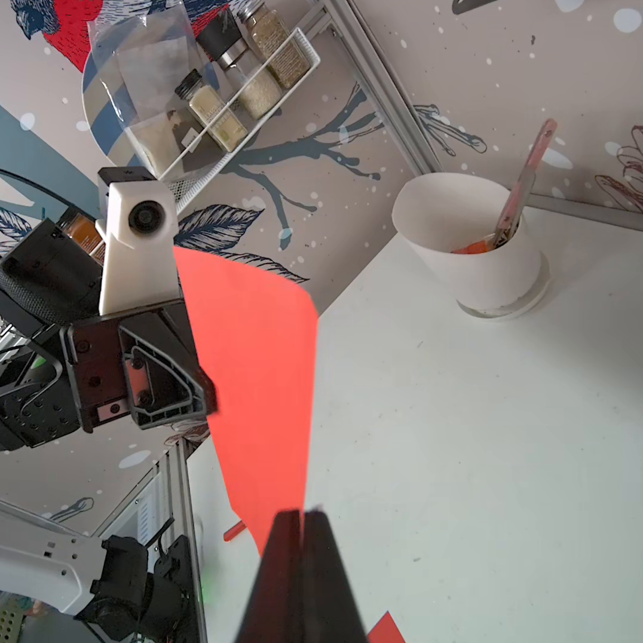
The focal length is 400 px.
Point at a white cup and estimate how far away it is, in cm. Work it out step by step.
Position in the image: (445, 214)
Opposite edges: (423, 176), (532, 306)
Size in the image = √((532 - 423)² + (306 - 176)²) = 170 px
Real size ≈ 19.8 cm
Distance from the camera = focal length × real size / size in the image = 400 × 19.8 / 170 = 46.6 cm
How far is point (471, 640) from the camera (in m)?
0.347
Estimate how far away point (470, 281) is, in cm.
47.0
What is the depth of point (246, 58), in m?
0.584
